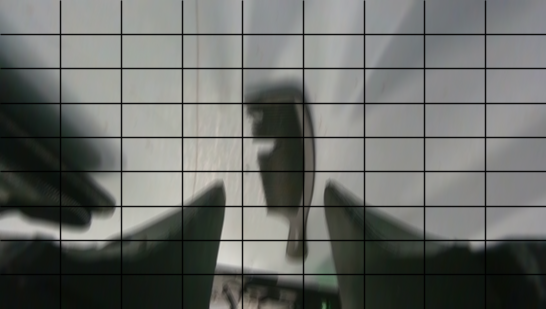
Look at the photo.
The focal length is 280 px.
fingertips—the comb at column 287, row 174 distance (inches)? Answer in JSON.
{"value_in": 1.5}
